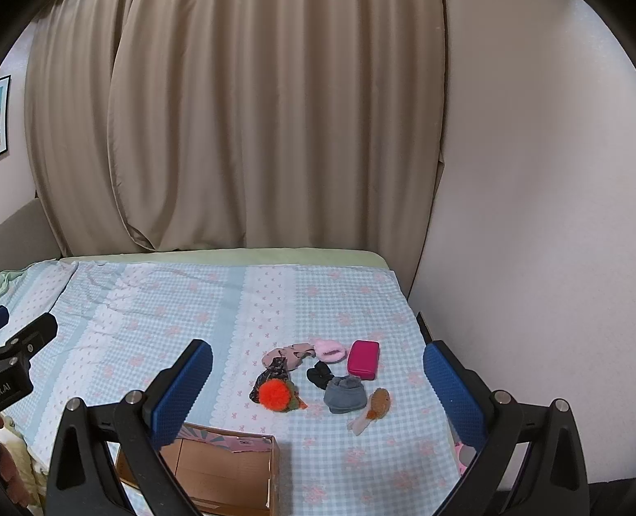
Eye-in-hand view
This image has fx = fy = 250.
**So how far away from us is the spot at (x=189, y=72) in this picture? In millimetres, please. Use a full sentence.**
From the viewpoint of this photo, the spot at (x=189, y=72) is 661mm away.

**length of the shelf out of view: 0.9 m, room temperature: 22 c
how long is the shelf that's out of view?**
the shelf is 0.9 m long.

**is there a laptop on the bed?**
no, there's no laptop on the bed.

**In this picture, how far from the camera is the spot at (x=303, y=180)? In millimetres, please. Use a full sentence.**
The spot at (x=303, y=180) has a depth from the camera of 914mm.

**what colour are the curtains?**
the curtains are a beige-brown colour.

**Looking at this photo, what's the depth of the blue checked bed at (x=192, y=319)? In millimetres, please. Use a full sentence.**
The blue checked bed at (x=192, y=319) is at a depth of 682mm.

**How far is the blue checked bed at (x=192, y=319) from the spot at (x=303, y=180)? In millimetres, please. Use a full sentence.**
As the crow flies, the blue checked bed at (x=192, y=319) to the spot at (x=303, y=180) is 626mm.

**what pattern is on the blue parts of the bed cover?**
small checks with pink flowers

